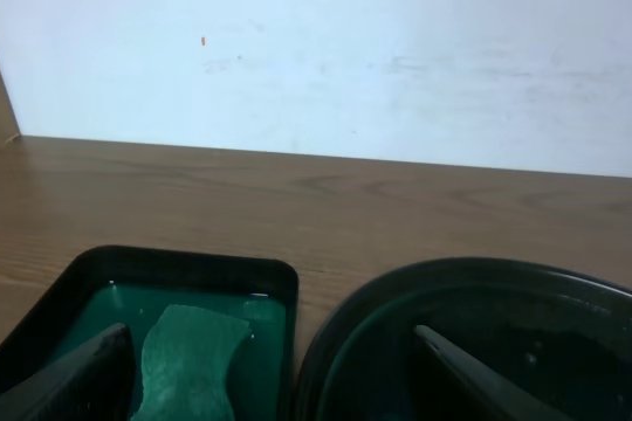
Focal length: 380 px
Relative to my gripper, is the green tray located at (x=186, y=260) on the left or the right?
left
distance gripper fingertips→the sponge located at (x=191, y=363)? [cm] Number only.
17.7
At what distance from the camera does the green tray located at (x=186, y=260) appear? [cm] Number only.
33.7
